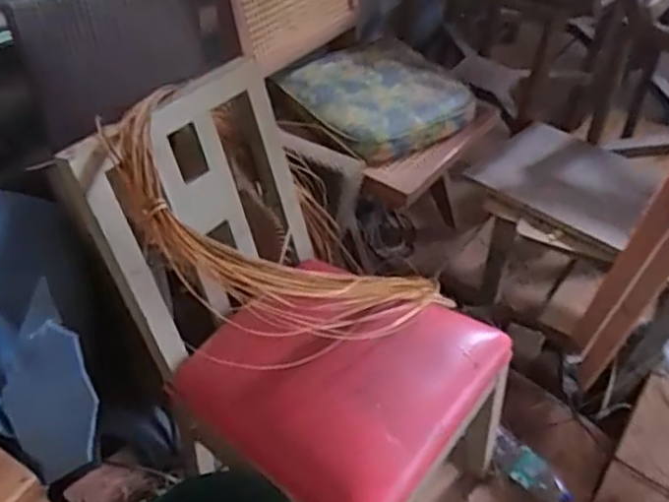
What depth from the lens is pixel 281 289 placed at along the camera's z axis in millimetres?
1009

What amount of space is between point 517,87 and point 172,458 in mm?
1450

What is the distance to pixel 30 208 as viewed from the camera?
4.786 feet

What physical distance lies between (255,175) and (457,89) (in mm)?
697

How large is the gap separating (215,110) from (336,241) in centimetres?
41.3

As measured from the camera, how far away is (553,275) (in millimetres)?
1844

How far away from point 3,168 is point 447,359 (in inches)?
40.67

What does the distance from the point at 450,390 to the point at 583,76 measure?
4.740 feet

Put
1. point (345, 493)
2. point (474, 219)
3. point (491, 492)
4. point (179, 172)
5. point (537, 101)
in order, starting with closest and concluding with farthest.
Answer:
point (345, 493) → point (179, 172) → point (491, 492) → point (474, 219) → point (537, 101)

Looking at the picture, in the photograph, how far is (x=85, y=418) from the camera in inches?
43.36

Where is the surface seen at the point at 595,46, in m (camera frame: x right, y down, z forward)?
(0.780, -0.610, 1.937)

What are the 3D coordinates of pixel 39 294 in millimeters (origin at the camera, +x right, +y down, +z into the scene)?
(-509, 76, 1124)

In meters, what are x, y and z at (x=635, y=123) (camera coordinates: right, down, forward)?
(1.009, -0.428, 2.177)

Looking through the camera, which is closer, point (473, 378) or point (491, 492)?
point (473, 378)

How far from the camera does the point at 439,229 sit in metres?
1.979

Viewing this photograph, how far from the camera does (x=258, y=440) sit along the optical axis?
110.4 centimetres

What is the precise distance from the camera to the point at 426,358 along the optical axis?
1.123 meters

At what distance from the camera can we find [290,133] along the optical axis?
4.714ft

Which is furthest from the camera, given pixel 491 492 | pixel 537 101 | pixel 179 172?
pixel 537 101

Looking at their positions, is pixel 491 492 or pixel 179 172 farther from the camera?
pixel 491 492

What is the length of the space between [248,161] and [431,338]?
0.464 m

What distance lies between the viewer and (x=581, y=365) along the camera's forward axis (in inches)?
59.60

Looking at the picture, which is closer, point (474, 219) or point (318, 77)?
point (318, 77)
